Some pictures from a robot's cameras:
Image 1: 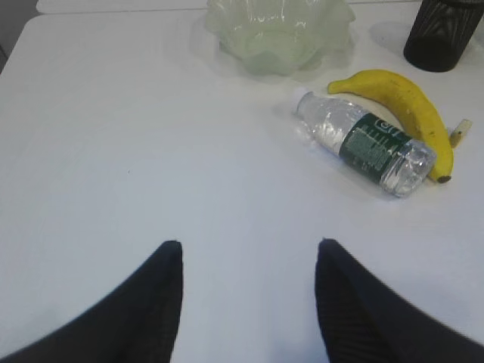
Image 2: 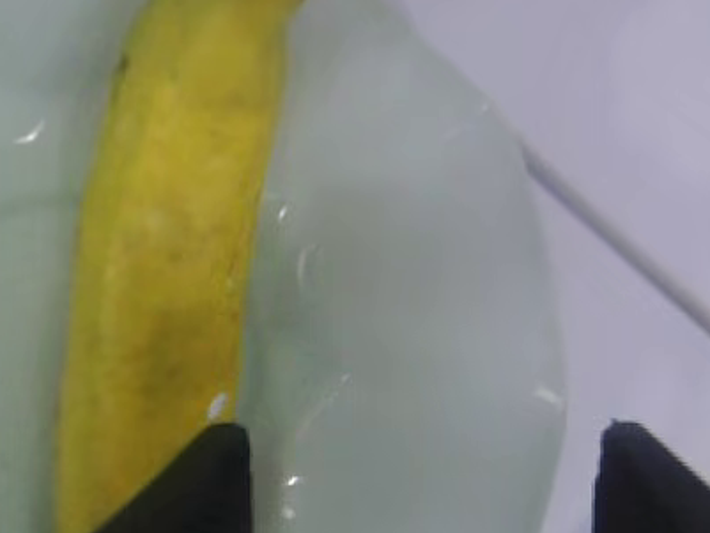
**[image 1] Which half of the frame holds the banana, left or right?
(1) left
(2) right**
(2) right

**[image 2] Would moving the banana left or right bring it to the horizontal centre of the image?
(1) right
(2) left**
(1) right

